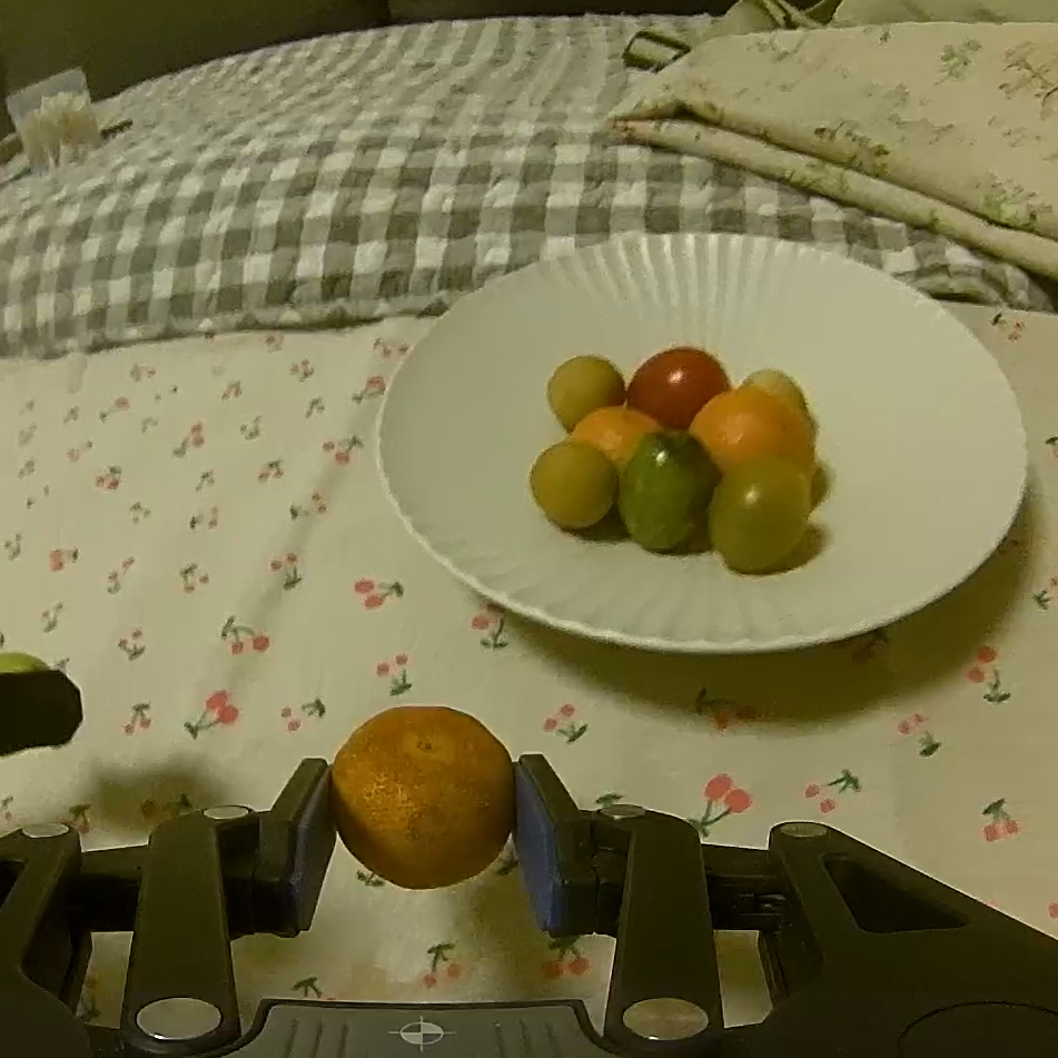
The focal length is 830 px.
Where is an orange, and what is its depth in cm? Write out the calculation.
Location: (419, 779)
Edge pixels: (422, 707), (422, 888)
Size in pixels = 888 - 707 = 181 px
Physical size: about 2.9 cm
Distance from the camera = focal length * physical size / size in pixels = 830 * 2.9 / 181 = 13.3 cm
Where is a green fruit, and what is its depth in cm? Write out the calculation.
Location: (666, 483)
Edge pixels: (644, 547), (685, 433)
Size in pixels = sqrt((685 - 644)^2 + (547 - 433)^2) = 121 px
Physical size: about 3.5 cm
Distance from the camera = focal length * physical size / size in pixels = 830 * 3.5 / 121 = 24.0 cm
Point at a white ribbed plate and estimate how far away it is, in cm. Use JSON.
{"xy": [920, 422], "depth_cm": 24.1}
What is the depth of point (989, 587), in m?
0.217
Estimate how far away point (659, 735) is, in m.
0.217
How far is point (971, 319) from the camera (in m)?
0.272
